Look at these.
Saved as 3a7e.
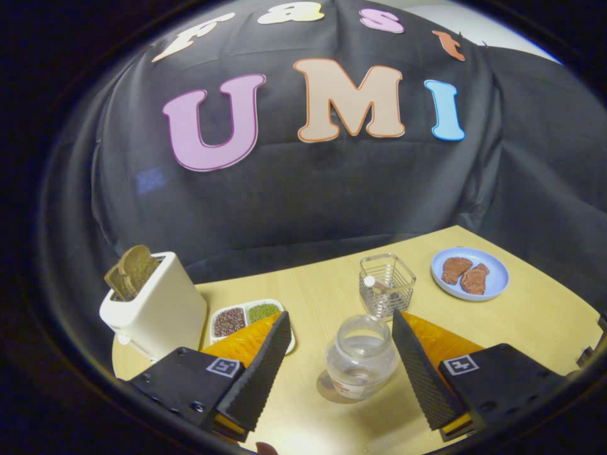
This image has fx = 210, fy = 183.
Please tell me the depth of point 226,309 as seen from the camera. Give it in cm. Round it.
Roughly 35 cm.
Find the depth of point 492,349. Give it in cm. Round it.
Roughly 5 cm.
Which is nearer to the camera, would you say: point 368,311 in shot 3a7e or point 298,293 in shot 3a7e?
Point 368,311 in shot 3a7e.
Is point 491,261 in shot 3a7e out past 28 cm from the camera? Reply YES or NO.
YES.
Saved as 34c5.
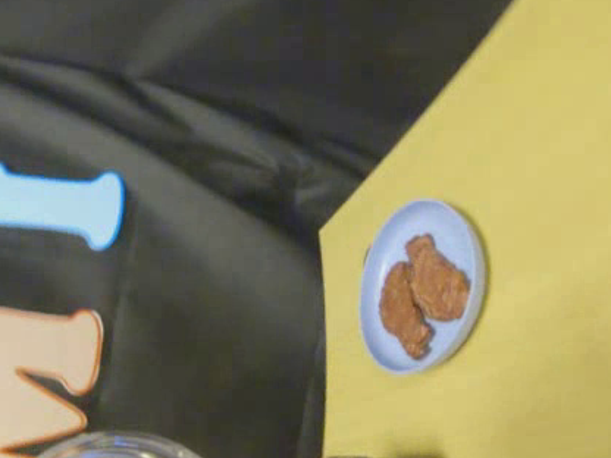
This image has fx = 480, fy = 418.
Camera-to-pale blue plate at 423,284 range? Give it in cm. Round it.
Roughly 53 cm.
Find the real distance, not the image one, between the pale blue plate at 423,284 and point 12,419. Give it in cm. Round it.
Roughly 58 cm.
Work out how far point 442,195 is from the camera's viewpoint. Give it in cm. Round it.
Roughly 59 cm.
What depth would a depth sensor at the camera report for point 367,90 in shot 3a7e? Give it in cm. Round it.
Roughly 46 cm.
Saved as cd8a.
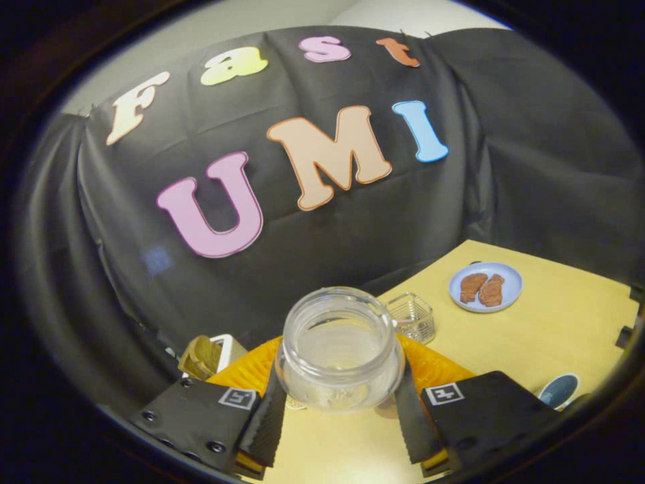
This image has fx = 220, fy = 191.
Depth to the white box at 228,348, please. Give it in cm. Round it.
Roughly 35 cm.
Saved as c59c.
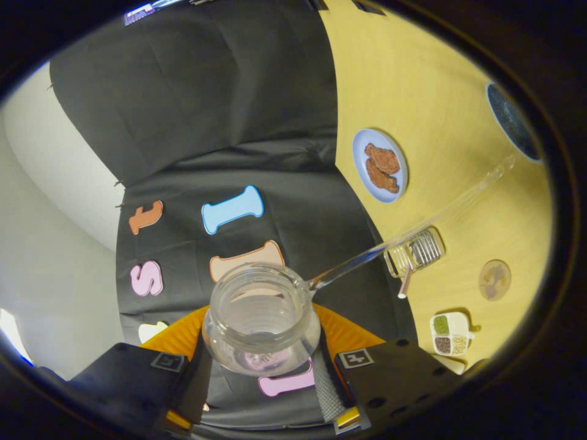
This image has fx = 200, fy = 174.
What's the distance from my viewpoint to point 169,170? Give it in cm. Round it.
Roughly 118 cm.
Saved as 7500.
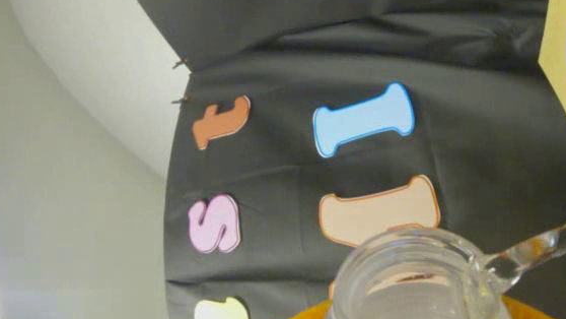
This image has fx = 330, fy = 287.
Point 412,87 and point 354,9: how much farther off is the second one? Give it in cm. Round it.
Roughly 24 cm.
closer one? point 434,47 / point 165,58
Point 434,47.
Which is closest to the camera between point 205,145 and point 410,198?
Point 410,198.
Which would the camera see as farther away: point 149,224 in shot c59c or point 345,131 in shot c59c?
Point 149,224 in shot c59c.
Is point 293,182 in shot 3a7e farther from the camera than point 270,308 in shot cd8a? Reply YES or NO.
NO.
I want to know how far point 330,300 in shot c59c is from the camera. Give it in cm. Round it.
Roughly 61 cm.
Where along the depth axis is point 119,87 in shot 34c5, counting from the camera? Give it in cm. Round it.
Roughly 110 cm.
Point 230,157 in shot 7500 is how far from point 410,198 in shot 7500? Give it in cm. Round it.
Roughly 71 cm.
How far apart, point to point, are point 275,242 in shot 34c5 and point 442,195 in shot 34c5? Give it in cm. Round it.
Roughly 39 cm.
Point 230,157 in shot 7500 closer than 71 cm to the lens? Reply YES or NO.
NO.
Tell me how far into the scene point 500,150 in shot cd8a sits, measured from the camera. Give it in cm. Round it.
Roughly 76 cm.
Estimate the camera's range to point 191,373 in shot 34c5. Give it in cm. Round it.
Roughly 69 cm.
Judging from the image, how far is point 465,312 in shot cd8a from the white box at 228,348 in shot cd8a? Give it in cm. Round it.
Roughly 53 cm.
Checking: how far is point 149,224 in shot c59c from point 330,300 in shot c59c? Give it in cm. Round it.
Roughly 113 cm.
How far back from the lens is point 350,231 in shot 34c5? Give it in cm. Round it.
Roughly 77 cm.
